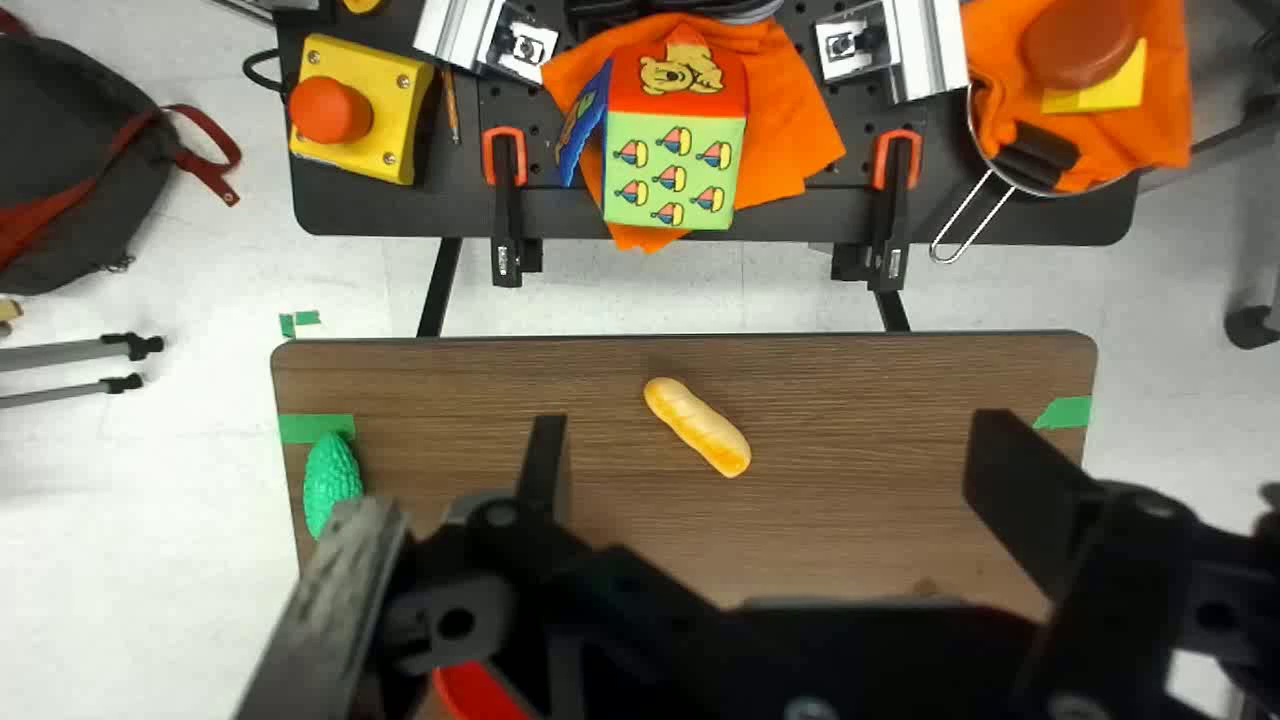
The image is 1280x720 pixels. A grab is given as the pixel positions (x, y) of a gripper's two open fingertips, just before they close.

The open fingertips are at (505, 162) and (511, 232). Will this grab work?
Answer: No

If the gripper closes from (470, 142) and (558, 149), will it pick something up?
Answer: No

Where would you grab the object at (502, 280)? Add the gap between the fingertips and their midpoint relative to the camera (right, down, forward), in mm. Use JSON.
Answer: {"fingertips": [[482, 209], [536, 207]], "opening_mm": 39, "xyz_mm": [-94, -109, 522]}

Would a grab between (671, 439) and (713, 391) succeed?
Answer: Yes

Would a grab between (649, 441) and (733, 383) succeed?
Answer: Yes

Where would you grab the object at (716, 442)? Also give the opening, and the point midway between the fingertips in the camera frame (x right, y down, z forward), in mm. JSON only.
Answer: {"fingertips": [[675, 443], [720, 394]], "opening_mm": 53, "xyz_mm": [42, 44, 560]}

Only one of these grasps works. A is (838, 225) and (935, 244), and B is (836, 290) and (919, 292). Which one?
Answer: A

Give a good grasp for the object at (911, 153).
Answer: [[857, 209], [917, 214]]

